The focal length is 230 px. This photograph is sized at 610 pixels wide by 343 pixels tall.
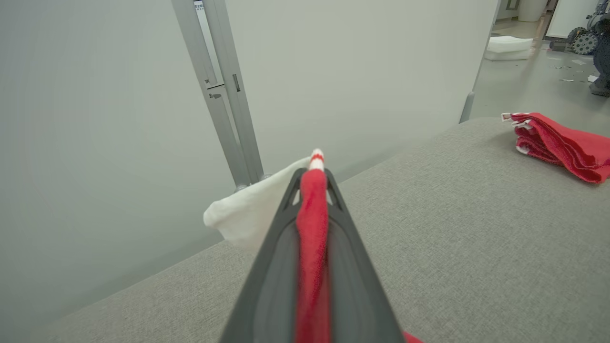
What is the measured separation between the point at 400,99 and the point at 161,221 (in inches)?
29.75

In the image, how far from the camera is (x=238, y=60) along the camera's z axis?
45.8 centimetres

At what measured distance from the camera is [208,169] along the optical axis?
528mm

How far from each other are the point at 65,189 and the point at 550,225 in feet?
2.47

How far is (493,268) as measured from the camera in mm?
234

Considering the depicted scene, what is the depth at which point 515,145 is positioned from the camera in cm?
43.2

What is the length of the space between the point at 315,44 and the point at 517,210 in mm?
473

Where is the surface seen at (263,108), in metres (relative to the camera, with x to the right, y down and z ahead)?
(-0.096, -0.127, 0.530)

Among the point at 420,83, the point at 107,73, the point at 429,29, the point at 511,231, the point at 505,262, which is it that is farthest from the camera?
the point at 420,83

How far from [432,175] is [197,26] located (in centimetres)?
47.3

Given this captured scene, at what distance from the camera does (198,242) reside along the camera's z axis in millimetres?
603

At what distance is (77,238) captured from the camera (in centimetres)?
45.2

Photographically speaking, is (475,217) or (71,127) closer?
(475,217)

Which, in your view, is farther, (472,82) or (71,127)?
(472,82)

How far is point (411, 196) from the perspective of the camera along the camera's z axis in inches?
13.29

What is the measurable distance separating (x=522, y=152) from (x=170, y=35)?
640 mm

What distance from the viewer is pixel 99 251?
48.5 cm

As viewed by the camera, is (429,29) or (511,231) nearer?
(511,231)

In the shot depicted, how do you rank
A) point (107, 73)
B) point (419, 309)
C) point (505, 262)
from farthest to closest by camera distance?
point (107, 73)
point (505, 262)
point (419, 309)

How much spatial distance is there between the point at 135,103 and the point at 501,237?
1.903ft

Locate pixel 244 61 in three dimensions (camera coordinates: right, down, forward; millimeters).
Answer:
(-123, -207, 463)

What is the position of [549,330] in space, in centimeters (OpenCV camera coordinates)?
(20.8, 14.2, 18.4)

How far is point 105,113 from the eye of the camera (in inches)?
15.25
